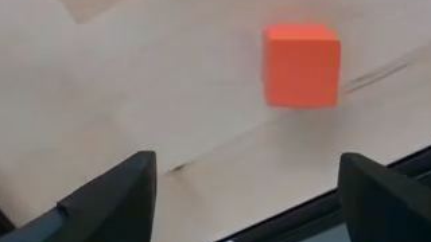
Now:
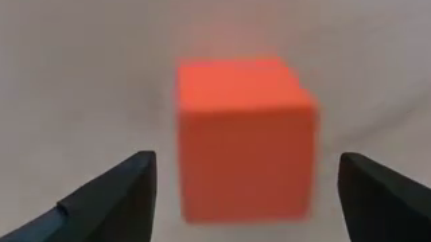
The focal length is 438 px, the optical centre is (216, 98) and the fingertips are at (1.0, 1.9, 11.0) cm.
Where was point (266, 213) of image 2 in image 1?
[316, 103]
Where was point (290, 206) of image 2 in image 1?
[326, 99]
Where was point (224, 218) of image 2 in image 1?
[293, 104]
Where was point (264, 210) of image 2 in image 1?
[315, 101]
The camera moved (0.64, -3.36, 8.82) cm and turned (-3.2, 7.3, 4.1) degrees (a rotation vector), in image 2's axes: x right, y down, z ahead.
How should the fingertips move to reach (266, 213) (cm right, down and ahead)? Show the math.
In image 1: (316, 103)
Lens distortion: small
Without the rotation = (316, 103) rotated by (3.2, -7.3, -4.1) degrees = (258, 74)
Disparity in y = 74 - 213 = -139 px
Pixels from centre = 74 - 98 = -24 px
Depth = (focal length * move down - pixels from centre * move ahead) / disparity = (438 * (-3.36) - (-24) * 8.82) / (-139) = (-1471.68 - (-211.68)) / (-139) = -1260 / (-139) = 9.1 cm
Right of the camera = (x - centre x) * depth / focal length = (266 - 216) * 9.1 / 438 = 1.0 cm
Down from the camera = (y - centre y) * depth / focal length = (213 - 98) * 9.1 / 438 = 2.4 cm
From the fingertips = (right, down, depth) - fingertips = (1.0, 2.4, 9.1) - (1.0, 1.9, 11.0) = (0.0, 0.5, -1.9) cm
Between the fingers? yes
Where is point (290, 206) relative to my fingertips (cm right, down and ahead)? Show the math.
In image 1: (326, 99)
Lens distortion: small
Without the rotation = (326, 99) rotated by (3.2, -7.3, -4.1) degrees = (267, 69)
Disparity in y = 69 - 206 = -137 px
Pixels from centre = 69 - 98 = -29 px
Depth = (focal length * move down - pixels from centre * move ahead) / disparity = (438 * (-3.36) - (-29) * 8.82) / (-137) = (-1471.68 - (-255.78)) / (-137) = -1215.9 / (-137) = 8.9 cm
Right of the camera = (x - centre x) * depth / focal length = (290 - 216) * 8.9 / 438 = 1.5 cm
Down from the camera = (y - centre y) * depth / focal length = (206 - 98) * 8.9 / 438 = 2.2 cm
From the fingertips = (right, down, depth) - fingertips = (1.5, 2.2, 8.9) - (1.0, 1.9, 11.0) = (0.5, 0.3, -2.1) cm
Between the fingers? yes
